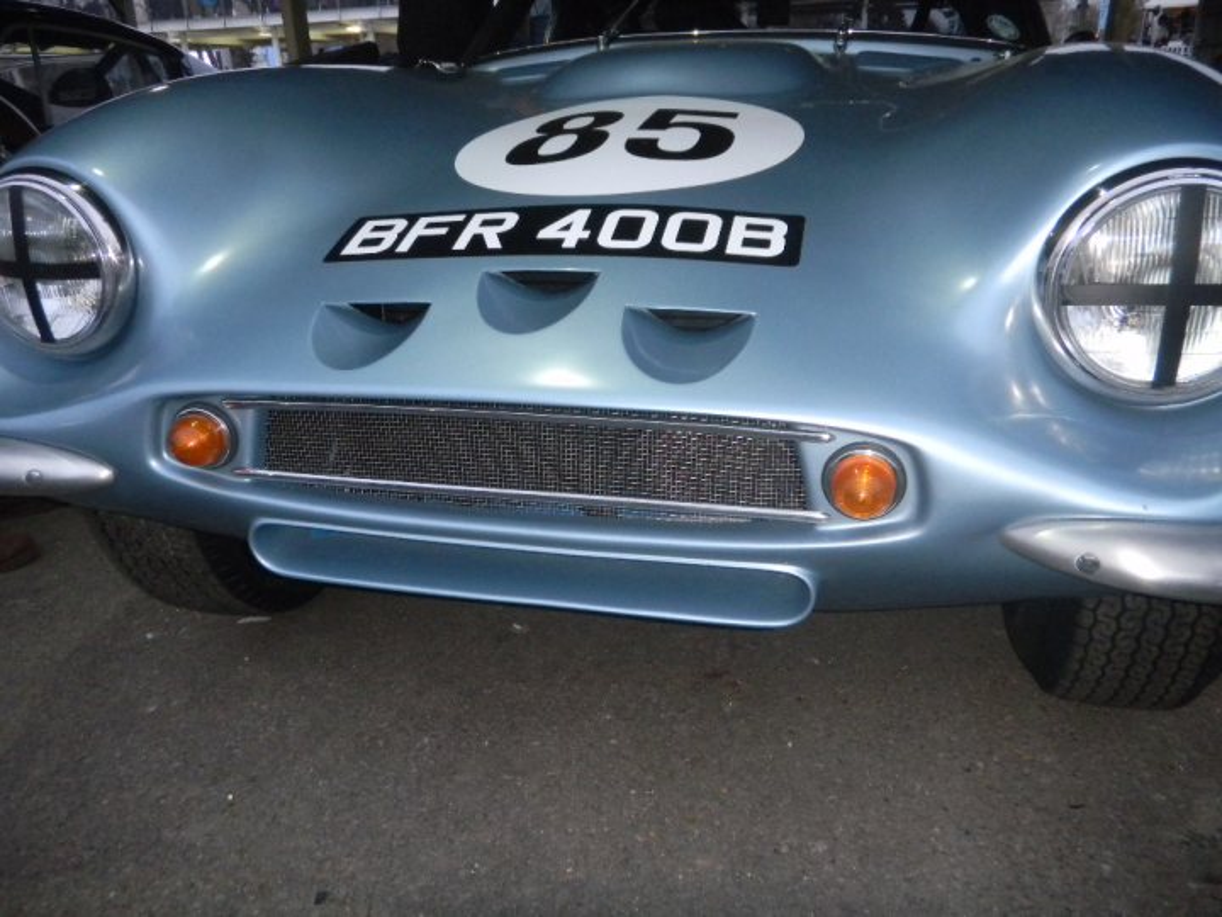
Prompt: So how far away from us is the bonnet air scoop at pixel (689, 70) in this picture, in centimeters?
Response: ~177.9 cm

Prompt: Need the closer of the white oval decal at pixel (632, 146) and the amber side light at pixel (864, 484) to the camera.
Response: The amber side light

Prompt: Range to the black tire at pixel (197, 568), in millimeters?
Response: ~1702 mm

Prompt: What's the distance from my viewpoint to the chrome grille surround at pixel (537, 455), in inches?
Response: ~55.0 in

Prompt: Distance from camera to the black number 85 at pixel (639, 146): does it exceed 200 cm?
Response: No

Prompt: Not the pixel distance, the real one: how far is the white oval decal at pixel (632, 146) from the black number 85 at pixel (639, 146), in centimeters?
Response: ~0.8 cm

